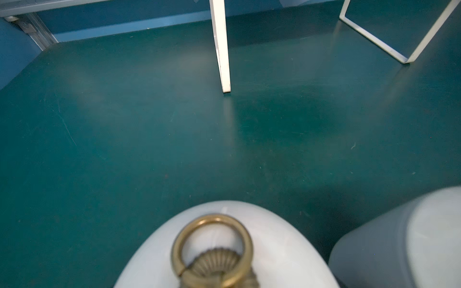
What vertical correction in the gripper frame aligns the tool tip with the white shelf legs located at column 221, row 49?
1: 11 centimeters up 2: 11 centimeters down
1: 11 centimeters up

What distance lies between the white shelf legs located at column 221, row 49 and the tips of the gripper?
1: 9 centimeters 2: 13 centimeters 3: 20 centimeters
3: 20 centimeters

